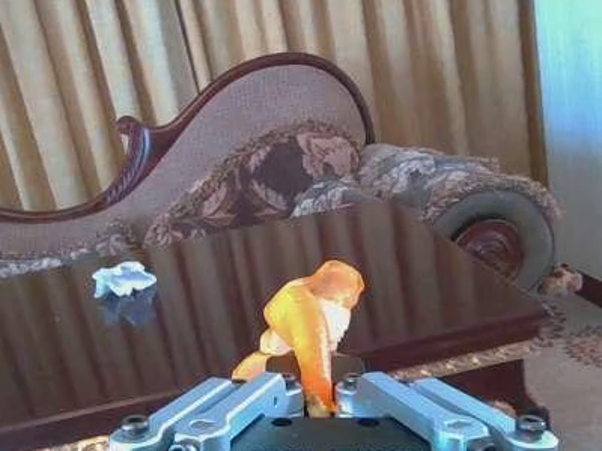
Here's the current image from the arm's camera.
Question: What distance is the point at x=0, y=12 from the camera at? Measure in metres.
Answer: The camera is 2.280 metres from the point at x=0, y=12.

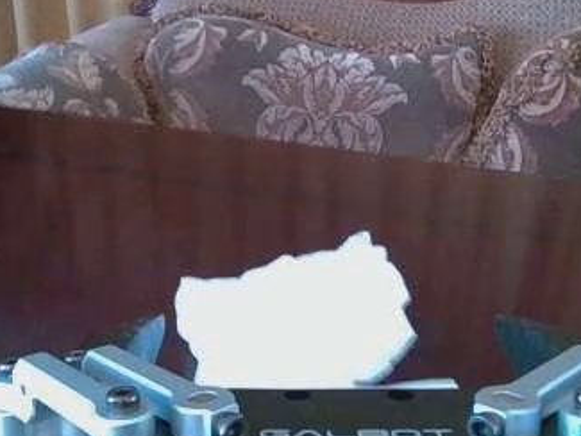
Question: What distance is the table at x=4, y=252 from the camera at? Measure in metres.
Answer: The camera is 0.315 metres from the table at x=4, y=252.

